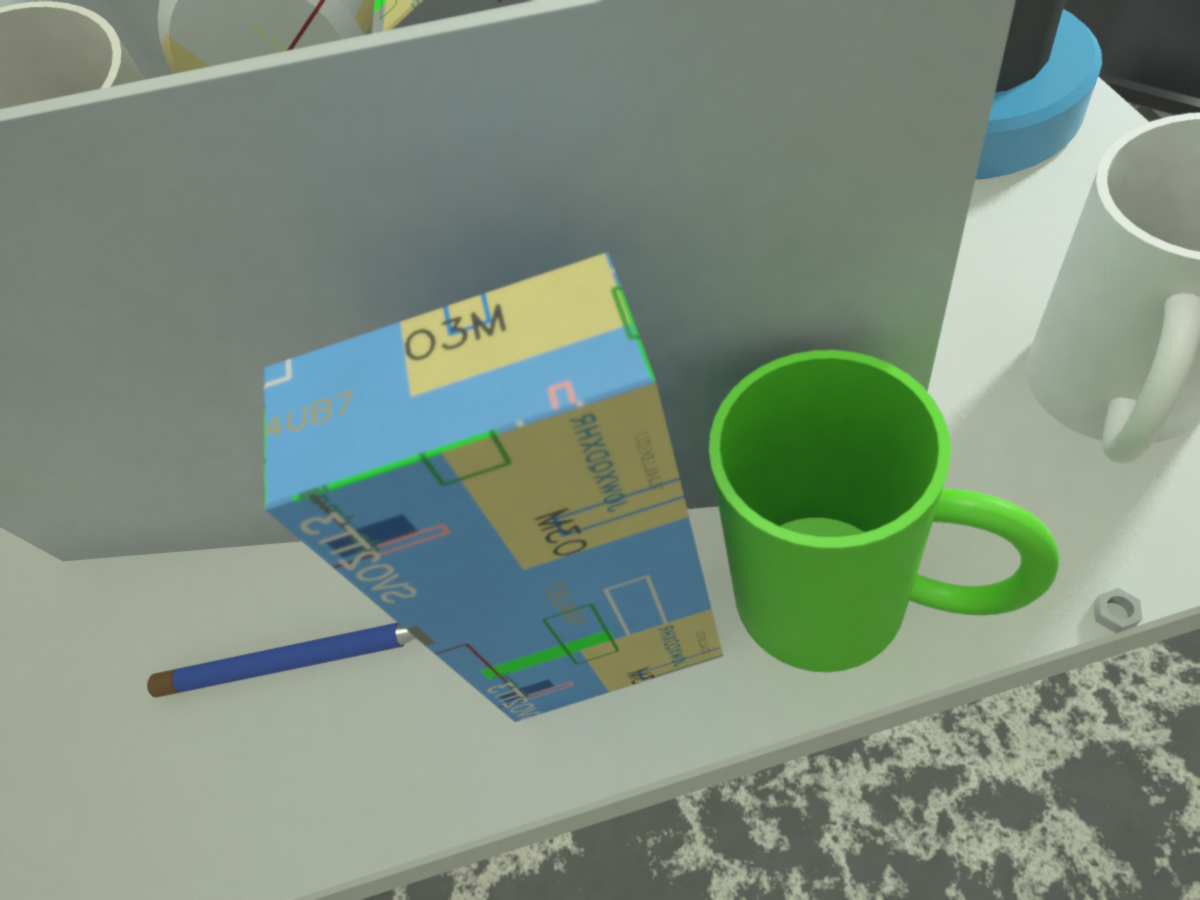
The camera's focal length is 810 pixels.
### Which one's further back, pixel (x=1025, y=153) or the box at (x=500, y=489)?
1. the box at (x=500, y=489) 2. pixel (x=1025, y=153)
2

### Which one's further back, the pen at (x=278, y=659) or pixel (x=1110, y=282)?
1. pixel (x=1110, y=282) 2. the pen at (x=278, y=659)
2

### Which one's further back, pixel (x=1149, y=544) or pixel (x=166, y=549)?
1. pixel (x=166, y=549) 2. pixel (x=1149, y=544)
1

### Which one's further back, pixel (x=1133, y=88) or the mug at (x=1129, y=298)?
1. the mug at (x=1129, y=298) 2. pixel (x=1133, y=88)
2

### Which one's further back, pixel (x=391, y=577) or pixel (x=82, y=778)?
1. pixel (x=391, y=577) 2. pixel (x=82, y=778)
2

